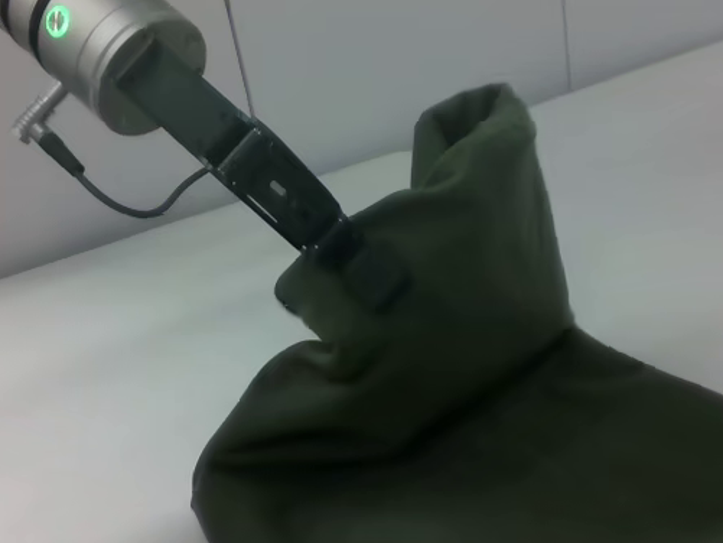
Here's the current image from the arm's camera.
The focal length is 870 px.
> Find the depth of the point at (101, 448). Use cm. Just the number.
50
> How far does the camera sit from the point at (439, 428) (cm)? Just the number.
44
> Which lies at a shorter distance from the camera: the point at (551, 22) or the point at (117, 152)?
point at (117, 152)
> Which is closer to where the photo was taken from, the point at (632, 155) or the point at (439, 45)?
point at (632, 155)
